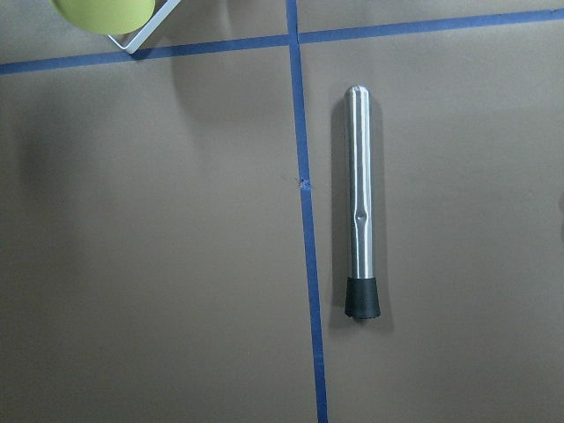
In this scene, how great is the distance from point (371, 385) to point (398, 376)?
27 mm

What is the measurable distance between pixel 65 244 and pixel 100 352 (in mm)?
110

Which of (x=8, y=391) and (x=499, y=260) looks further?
(x=8, y=391)

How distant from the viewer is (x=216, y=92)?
15.12 inches

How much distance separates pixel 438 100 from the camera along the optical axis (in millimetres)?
375

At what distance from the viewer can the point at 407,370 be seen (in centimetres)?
38.8

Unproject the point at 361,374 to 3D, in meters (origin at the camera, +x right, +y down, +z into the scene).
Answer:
(0.076, 0.154, 0.390)

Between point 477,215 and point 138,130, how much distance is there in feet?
1.070

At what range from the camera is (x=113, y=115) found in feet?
1.276

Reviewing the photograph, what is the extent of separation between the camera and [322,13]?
376 mm

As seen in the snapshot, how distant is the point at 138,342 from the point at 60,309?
0.083 metres

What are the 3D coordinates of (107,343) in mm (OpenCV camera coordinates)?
(-171, 126, 400)

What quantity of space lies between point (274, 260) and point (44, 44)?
0.985ft

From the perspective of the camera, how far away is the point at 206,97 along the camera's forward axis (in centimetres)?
38.5

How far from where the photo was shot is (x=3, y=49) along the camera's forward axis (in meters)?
0.390

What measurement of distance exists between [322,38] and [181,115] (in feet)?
0.492

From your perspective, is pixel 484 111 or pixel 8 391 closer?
pixel 484 111

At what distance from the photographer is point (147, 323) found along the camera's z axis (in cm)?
39.7

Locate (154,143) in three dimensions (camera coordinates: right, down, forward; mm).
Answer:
(-121, -67, 389)

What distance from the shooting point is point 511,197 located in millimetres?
377
